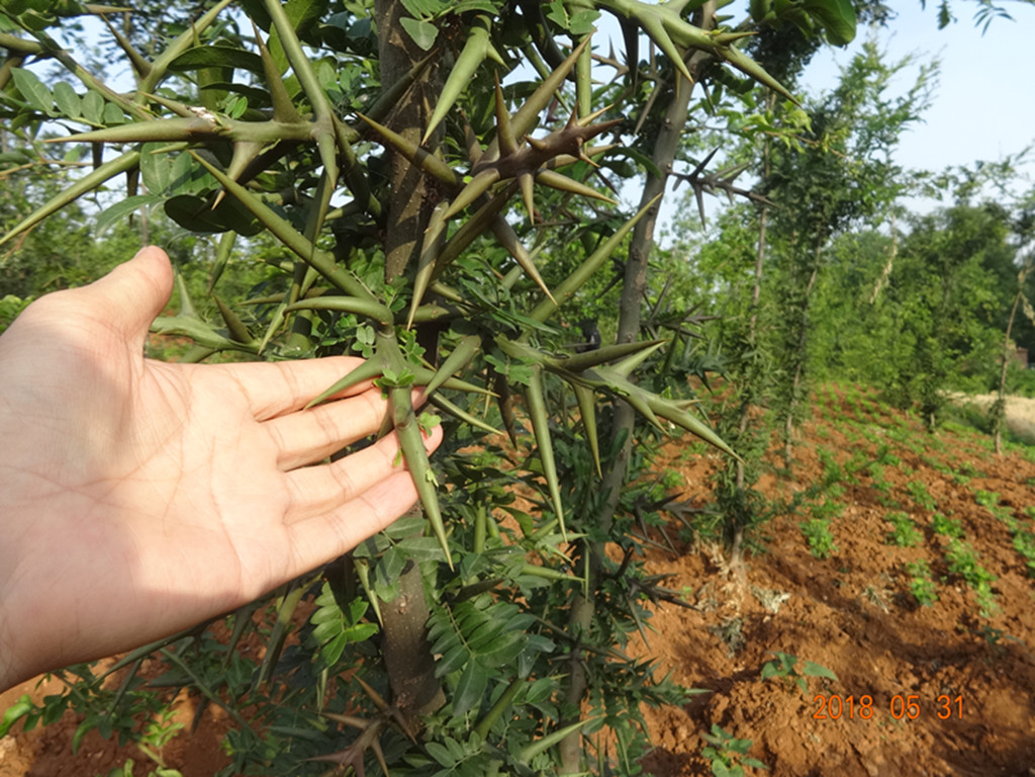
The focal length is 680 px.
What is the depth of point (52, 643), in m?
0.404
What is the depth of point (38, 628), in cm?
39.8
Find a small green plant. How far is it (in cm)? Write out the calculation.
Position in the image: (793, 671)
Edge pixels: (763, 665), (836, 677)
Span in pixels = √((836 - 763)² + (677 - 665)²) = 74 px
Real span ≈ 14.0 cm
Distance = focal length · real span / span in pixels = 680 · 14.0 / 74 = 128.6 cm
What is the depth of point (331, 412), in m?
0.496
